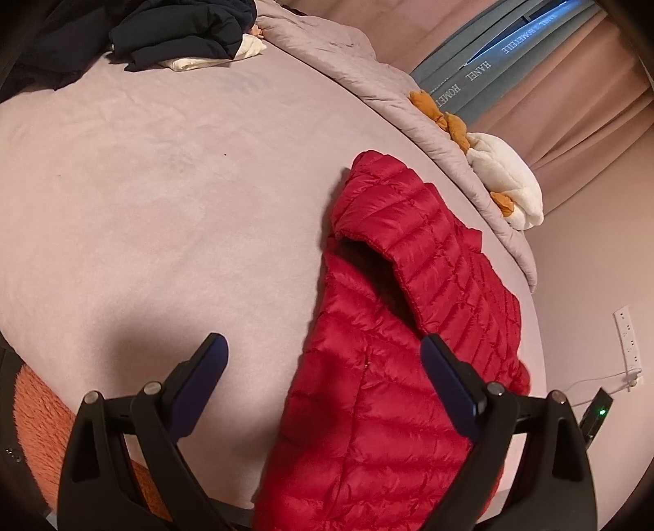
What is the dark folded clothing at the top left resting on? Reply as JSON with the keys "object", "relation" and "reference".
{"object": "dark folded clothing", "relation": "on", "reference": "bed"}
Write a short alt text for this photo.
Two dark gripper arms reach toward a puffy red quilted garment lying on a pale pink bed.
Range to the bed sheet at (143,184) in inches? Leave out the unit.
6.4
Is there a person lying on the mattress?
No, nobody is lying on the mattress.
